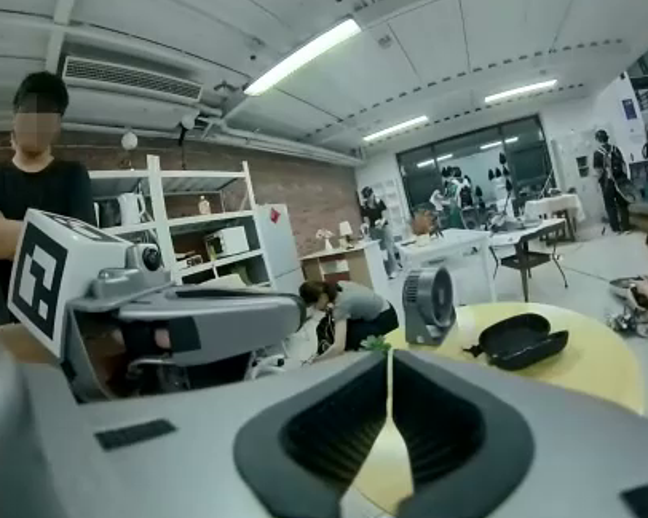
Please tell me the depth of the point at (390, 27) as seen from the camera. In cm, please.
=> 166.9 cm
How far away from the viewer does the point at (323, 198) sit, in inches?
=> 182.0 in
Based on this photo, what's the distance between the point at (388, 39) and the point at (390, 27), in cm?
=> 16.0 cm
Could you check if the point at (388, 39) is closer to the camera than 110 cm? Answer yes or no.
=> no
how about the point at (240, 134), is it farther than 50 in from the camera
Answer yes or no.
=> yes
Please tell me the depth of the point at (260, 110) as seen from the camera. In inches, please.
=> 119.6 in
